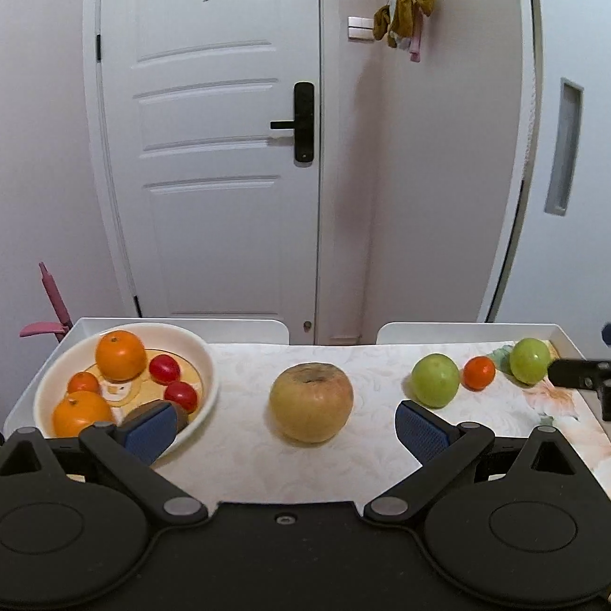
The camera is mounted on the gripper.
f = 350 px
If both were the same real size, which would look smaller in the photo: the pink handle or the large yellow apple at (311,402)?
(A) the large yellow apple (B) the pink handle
B
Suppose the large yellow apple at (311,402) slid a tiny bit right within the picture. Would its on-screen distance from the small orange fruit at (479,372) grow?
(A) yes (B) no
B
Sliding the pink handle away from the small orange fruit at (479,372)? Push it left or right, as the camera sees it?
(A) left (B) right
A
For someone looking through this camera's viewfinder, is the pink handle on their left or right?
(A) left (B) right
A
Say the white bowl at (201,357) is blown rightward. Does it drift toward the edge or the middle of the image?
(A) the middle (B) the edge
A
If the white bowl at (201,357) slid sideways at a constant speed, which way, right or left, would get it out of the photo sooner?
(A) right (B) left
B
